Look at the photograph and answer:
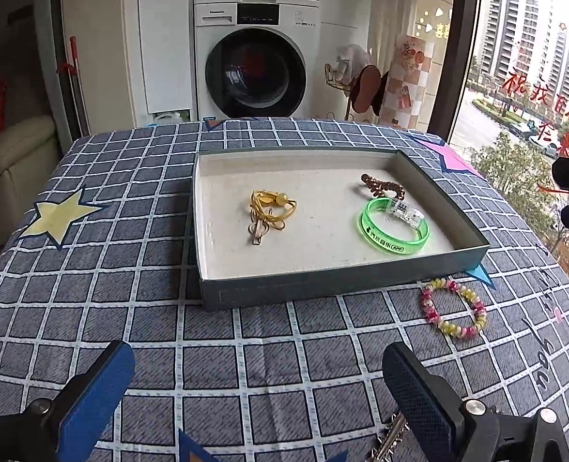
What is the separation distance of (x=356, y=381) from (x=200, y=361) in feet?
0.361

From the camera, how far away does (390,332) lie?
0.716ft

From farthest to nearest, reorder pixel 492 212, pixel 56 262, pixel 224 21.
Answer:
pixel 224 21 → pixel 492 212 → pixel 56 262

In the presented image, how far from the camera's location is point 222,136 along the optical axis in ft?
1.569

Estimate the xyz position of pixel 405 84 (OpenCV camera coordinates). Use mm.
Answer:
(490, -591, 1030)

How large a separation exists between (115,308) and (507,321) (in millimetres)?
370

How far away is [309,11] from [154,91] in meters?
0.870

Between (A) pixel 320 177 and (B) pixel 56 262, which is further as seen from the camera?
(A) pixel 320 177

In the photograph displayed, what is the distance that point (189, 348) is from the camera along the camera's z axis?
192 mm

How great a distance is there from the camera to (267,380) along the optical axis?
0.182 m

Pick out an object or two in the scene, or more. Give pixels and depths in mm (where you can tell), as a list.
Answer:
- green bangle (395,225)
- brown coil hair tie (383,185)
- table (110,241): 271 mm
- washing machine (255,67): 1230 mm
- pink-and-yellow bead bracelet (453,308)
- clip (269,212): 314 mm

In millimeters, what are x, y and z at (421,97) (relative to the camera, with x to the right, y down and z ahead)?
(573, -562, 1065)

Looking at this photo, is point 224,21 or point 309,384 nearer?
point 309,384

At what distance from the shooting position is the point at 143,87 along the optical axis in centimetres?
124.9

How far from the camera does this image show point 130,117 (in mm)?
1054

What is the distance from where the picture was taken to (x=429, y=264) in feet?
0.818

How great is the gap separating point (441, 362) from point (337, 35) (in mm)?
1569

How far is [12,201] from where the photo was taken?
0.737m
